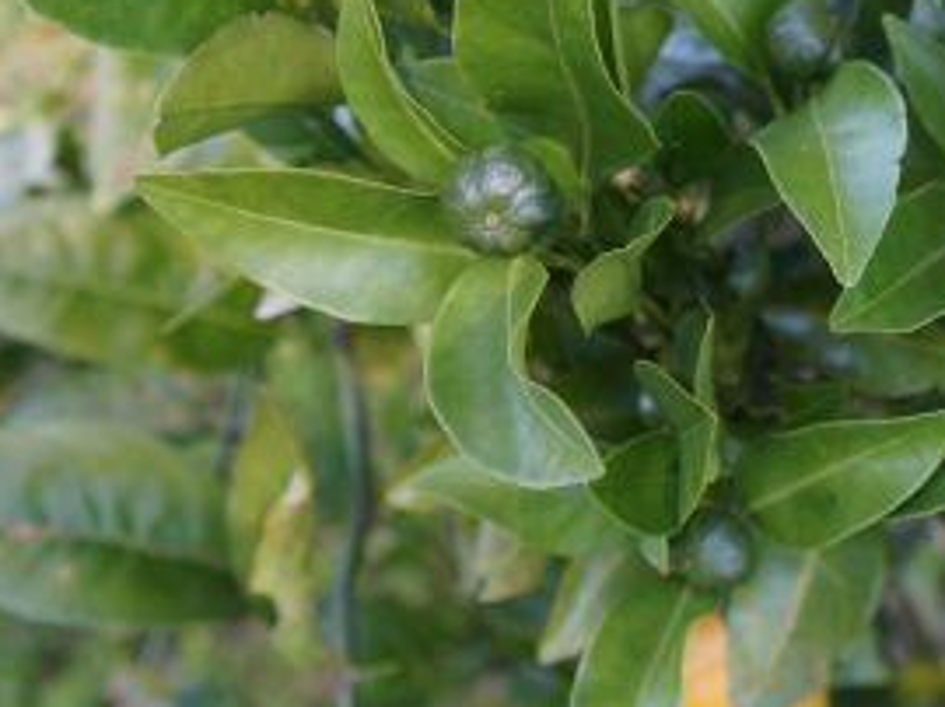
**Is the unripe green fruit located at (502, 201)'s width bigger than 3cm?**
no

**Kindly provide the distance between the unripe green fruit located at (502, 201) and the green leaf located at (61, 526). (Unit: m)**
0.200m or so.

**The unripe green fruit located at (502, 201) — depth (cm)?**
I'd estimate 46.0cm.

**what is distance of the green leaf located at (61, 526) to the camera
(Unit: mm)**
I'd estimate 617mm.

